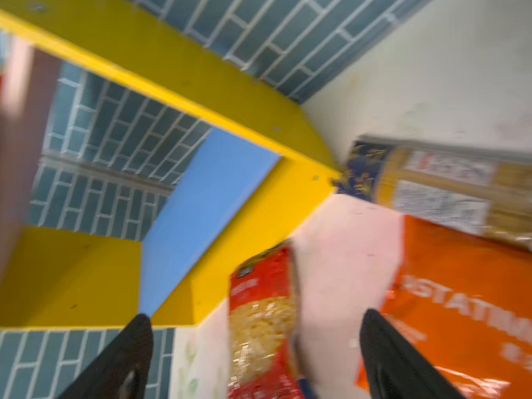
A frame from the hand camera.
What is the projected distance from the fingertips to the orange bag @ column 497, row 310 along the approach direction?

Approx. 8.3cm.

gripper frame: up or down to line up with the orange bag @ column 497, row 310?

You'd move down.

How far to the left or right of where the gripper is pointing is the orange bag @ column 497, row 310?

For the orange bag @ column 497, row 310: 20.1cm right.

